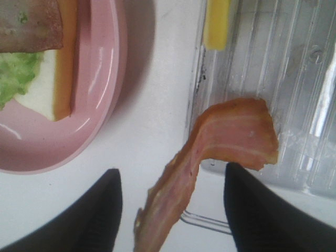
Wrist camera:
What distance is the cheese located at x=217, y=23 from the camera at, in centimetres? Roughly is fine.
9 centimetres
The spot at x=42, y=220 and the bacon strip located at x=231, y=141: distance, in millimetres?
203 millimetres
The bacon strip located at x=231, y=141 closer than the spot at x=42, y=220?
Yes
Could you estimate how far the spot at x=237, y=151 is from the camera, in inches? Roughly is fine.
7 inches
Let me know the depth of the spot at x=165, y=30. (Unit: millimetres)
179 millimetres
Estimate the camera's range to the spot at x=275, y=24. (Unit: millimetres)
162 millimetres
